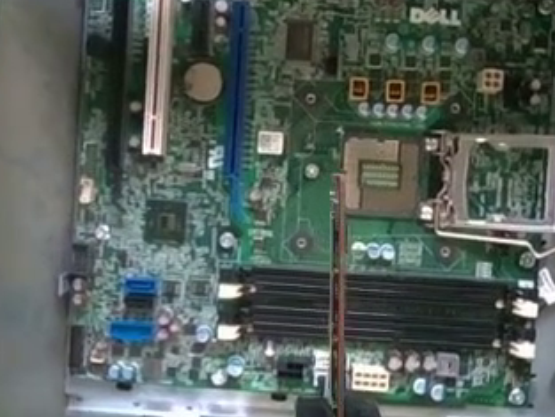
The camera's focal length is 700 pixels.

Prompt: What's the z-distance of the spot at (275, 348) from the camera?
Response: approx. 0.364 m

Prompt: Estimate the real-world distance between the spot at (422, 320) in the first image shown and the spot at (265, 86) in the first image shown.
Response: approx. 0.146 m

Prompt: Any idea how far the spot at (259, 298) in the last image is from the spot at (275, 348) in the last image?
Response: approx. 0.027 m

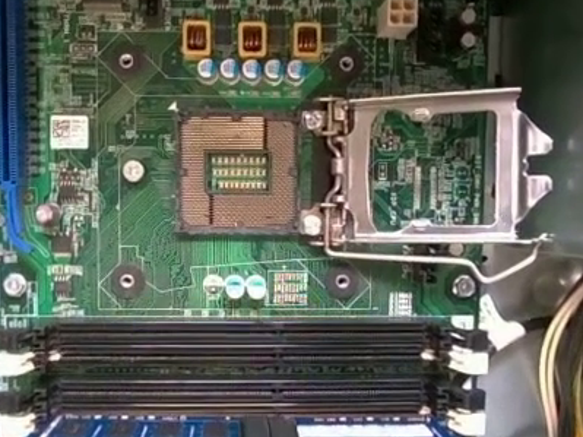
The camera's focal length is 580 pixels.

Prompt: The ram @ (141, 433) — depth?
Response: approx. 0.173 m

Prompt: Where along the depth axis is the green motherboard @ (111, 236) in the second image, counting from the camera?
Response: approx. 0.193 m

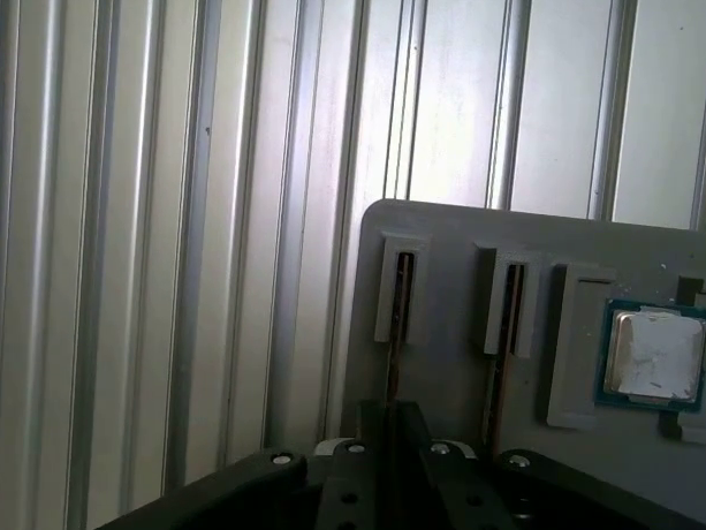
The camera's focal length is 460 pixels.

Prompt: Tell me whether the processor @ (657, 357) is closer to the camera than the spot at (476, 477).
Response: no

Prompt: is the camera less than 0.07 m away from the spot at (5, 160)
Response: no

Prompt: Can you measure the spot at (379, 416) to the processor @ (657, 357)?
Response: approx. 0.098 m

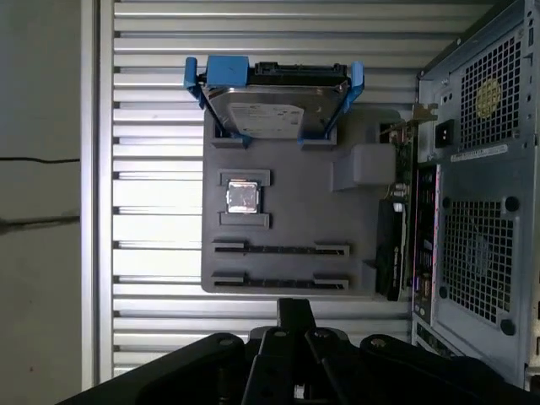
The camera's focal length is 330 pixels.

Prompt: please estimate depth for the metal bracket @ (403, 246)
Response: approx. 0.294 m

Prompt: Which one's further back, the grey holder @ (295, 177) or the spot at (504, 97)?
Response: the grey holder @ (295, 177)

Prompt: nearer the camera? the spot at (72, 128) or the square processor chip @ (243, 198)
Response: the square processor chip @ (243, 198)

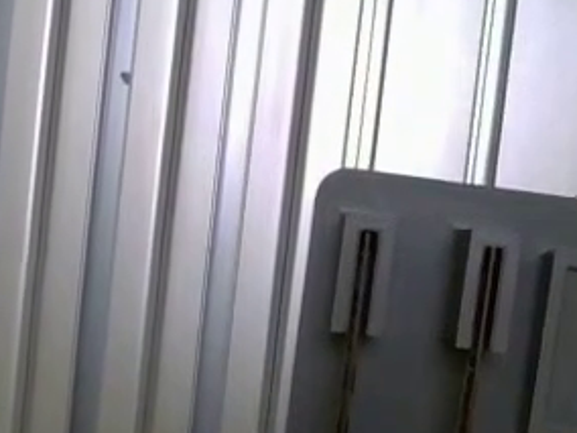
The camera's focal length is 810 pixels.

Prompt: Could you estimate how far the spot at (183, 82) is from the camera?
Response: approx. 0.261 m

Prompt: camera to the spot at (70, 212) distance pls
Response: approx. 0.259 m

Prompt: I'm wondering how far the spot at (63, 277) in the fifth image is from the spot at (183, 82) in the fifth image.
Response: approx. 0.073 m

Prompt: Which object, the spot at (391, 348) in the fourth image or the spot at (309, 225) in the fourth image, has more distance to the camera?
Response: the spot at (309, 225) in the fourth image

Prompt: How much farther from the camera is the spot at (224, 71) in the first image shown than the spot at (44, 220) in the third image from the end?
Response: 0.182 m

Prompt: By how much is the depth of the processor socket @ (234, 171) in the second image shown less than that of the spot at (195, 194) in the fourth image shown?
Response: 0.175 m

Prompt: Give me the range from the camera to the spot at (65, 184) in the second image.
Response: approx. 0.191 m

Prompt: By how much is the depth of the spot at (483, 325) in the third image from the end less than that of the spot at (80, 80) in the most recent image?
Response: 0.106 m

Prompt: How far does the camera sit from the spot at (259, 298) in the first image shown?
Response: approx. 0.363 m

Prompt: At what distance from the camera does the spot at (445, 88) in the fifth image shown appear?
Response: approx. 0.258 m

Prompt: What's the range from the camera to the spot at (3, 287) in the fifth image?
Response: approx. 0.258 m

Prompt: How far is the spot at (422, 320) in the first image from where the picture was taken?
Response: approx. 0.361 m

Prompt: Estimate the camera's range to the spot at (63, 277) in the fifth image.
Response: approx. 0.258 m

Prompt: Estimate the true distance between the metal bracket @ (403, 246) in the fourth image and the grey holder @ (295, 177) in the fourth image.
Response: approx. 0.133 m

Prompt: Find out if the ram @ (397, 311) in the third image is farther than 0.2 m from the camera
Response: no

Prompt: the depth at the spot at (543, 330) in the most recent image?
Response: approx. 0.237 m

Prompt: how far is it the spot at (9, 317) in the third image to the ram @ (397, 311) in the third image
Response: approx. 0.158 m

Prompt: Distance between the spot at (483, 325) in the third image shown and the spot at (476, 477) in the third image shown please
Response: approx. 0.067 m

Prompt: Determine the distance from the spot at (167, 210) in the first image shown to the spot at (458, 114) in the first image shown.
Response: approx. 0.159 m

